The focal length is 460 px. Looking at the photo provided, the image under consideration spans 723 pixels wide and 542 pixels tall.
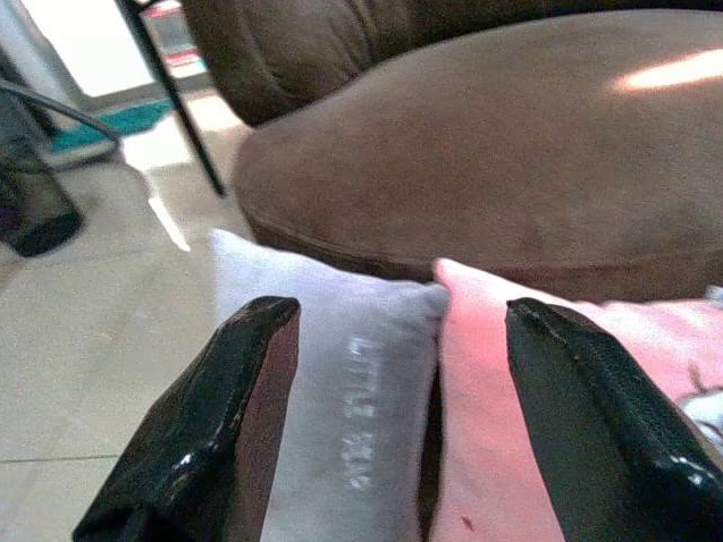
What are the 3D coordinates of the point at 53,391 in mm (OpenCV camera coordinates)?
(-591, 232, 889)

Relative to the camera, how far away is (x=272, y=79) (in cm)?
57.5

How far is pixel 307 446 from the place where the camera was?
38.1 cm

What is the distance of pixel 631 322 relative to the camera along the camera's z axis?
0.30 metres

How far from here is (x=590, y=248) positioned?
0.34 meters

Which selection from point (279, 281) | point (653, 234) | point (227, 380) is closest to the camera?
point (227, 380)

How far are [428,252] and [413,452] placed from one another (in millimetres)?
172

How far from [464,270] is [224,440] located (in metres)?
0.30

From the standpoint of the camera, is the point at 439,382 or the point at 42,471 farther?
the point at 42,471

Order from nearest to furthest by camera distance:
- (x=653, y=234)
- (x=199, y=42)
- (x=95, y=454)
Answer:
1. (x=653, y=234)
2. (x=199, y=42)
3. (x=95, y=454)

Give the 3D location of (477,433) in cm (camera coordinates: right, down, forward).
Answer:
(8.9, 12.6, 35.6)

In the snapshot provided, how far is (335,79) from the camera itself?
0.63 meters

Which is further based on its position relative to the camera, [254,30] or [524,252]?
[254,30]

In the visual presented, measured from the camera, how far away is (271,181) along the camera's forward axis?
19.42 inches

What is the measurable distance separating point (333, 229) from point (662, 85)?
30.4 centimetres

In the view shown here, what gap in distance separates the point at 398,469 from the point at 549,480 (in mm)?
334

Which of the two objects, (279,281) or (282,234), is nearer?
(279,281)

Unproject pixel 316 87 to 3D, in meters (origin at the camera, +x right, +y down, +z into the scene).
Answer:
(-0.060, -0.243, 0.612)

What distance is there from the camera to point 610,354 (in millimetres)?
72

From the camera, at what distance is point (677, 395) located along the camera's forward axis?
0.912 feet

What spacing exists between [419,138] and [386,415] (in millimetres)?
243

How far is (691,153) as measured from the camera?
1.100 feet

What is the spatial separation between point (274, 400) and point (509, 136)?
363mm
